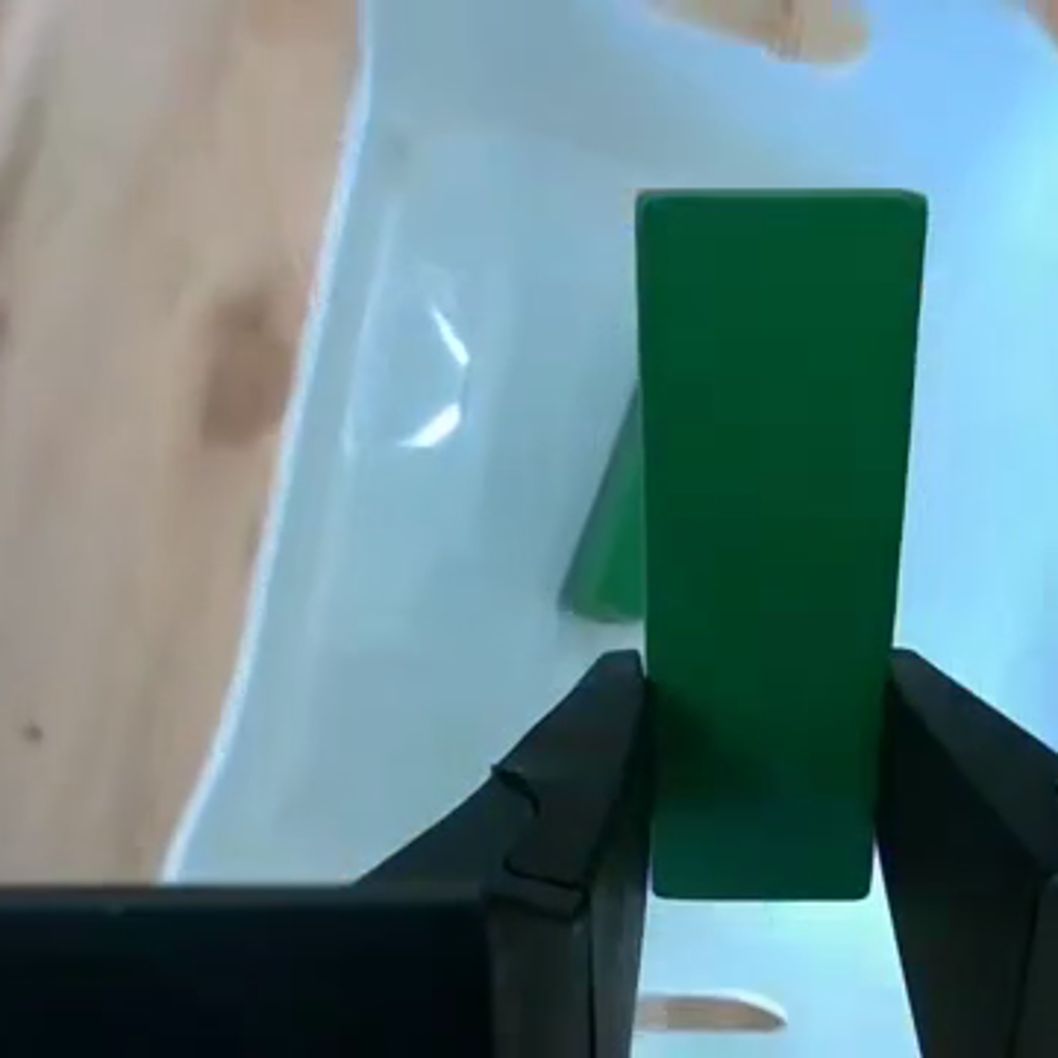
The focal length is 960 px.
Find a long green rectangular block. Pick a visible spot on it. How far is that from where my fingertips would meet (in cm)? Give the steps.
Where the fingertips would meet: pixel (762, 704), depth: about 11.0 cm
Long green rectangular block: pixel (777, 530), depth: about 8.9 cm
Forward = object depth - fingertip depth = 8.9 - 11.0 = -2.1 cm
Right of the fingertips: about 0.0 cm
Down from the fingertips: about -2.0 cm
Straight-line distance = sqrt(forward^2 + right^2 + down^2) = sqrt((-2.1)^2 + 0.0^2 + (-2.0)^2) = 2.9 cm
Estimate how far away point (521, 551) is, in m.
0.219
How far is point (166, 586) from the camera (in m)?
0.195
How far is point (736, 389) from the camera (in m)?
0.085
